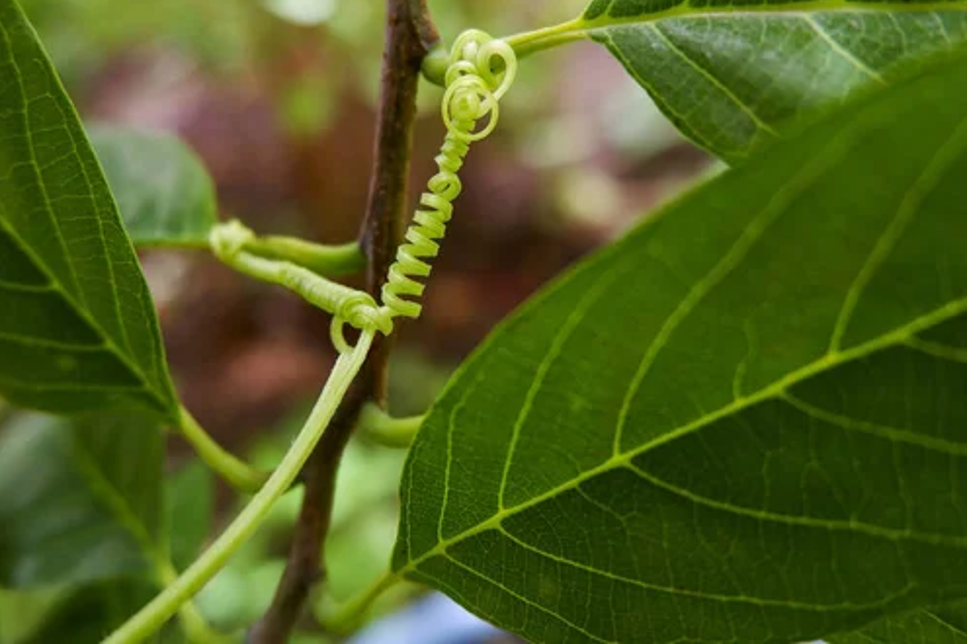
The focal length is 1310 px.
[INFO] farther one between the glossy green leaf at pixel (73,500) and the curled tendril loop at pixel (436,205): glossy green leaf
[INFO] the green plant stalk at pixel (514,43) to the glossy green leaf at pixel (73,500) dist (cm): 10.8
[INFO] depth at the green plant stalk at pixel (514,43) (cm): 14.3
